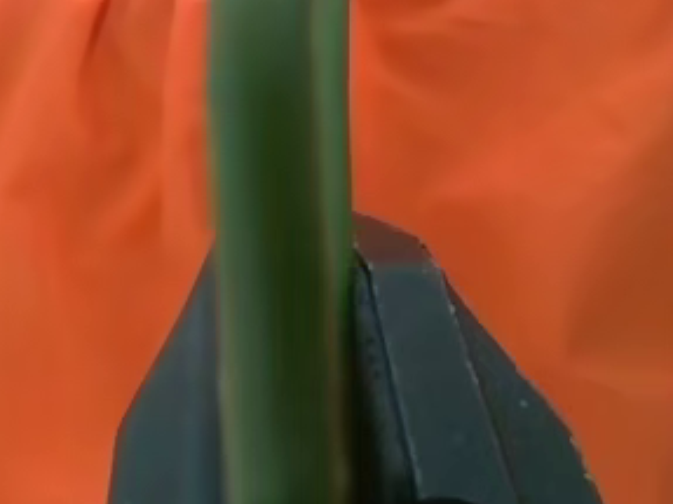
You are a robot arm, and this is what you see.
- Give me the direct distance from the point at <507, 439> to the point at <533, 94>.
(1) 34 millimetres
(2) 155 millimetres
(3) 16 millimetres
(4) 72 millimetres
- 2
- How do the point at <533, 94> and the point at <507, 439> compare, which is closer to the camera?
(1) the point at <533, 94>
(2) the point at <507, 439>
- 2
- What depth does the camera see the point at <456, 392> at?
(1) 68 millimetres
(2) 20 millimetres
(3) 37 millimetres
(4) 128 millimetres
- 1
- Calculate the distance from the point at <371, 404> to the point at <411, 495>. A rough figure will do.
- 8 millimetres.
- Judging from the image, how far is the point at <376, 71> from the point at <449, 336>?
(1) 161 millimetres
(2) 268 millimetres
- 1
